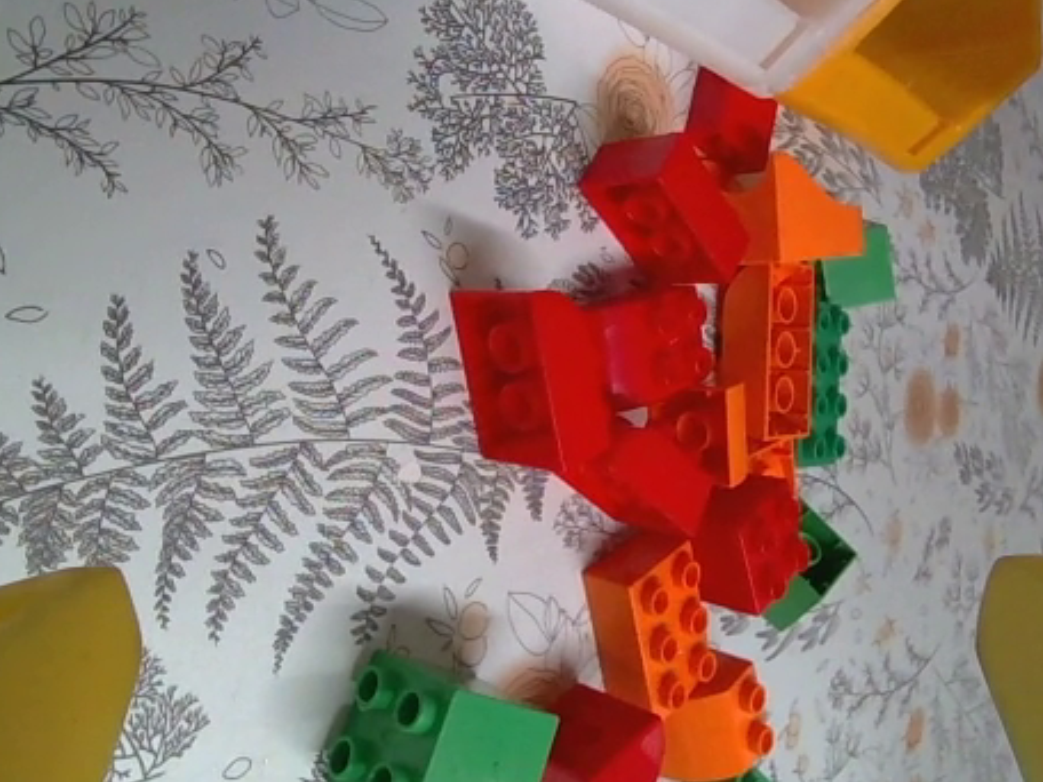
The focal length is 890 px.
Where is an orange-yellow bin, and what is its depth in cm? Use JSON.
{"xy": [957, 46], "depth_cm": 37.6}
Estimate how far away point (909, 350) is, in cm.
45.1
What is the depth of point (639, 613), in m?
0.263
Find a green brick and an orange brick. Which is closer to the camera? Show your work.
Green brick: at (424, 748), depth ≈ 19.6 cm
Orange brick: at (641, 588), depth ≈ 26.5 cm
Depths: 19.6 < 26.5
Closer: green brick
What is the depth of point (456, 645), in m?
0.239
